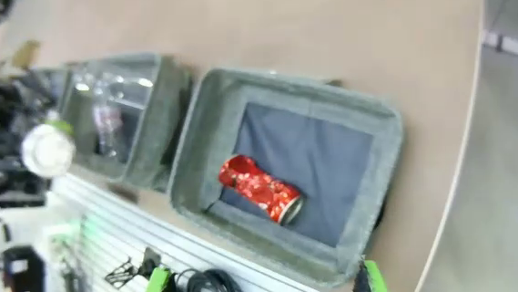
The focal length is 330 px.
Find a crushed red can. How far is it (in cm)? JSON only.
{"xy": [279, 198], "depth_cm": 43.0}
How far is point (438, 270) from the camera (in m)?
1.175
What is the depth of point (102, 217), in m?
0.899
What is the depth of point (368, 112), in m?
0.392
